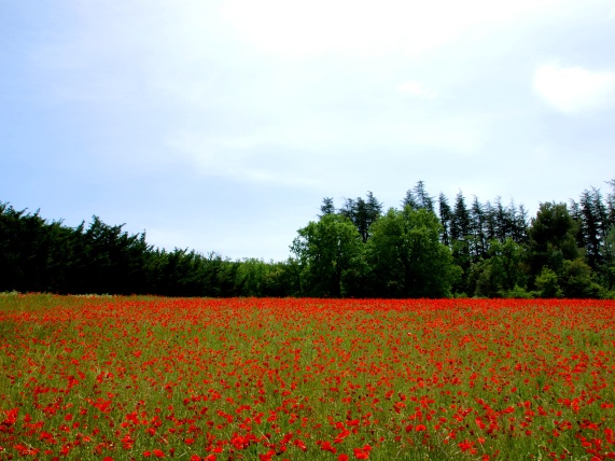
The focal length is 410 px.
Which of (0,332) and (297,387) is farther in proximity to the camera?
(0,332)

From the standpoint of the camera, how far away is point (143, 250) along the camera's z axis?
4350 cm

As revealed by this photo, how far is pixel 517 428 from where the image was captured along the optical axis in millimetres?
5593

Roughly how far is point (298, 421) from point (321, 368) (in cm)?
272

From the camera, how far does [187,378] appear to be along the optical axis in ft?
26.9

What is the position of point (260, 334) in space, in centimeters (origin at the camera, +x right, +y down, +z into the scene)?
(-152, 336, 1331)

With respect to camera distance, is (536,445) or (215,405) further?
(215,405)

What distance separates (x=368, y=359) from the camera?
10.0m

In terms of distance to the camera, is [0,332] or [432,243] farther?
[432,243]

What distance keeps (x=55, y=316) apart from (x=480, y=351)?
1422cm

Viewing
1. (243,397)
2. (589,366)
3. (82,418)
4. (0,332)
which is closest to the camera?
(82,418)

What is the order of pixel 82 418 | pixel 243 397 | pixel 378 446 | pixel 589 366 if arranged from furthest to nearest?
pixel 589 366
pixel 243 397
pixel 82 418
pixel 378 446

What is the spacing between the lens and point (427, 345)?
38.4ft

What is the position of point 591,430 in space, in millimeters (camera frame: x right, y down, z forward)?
(3851, 2707, 5531)

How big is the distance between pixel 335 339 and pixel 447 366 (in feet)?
12.6

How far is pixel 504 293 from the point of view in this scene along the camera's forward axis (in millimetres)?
44205

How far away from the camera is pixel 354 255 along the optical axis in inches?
1903

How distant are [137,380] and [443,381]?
19.4 ft

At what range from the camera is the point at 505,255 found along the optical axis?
172 ft

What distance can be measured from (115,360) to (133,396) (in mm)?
3241

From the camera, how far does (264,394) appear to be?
292 inches

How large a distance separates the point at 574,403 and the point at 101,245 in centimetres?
4111

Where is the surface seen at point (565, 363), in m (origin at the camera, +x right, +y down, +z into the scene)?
(5.77, 2.97, 9.12)
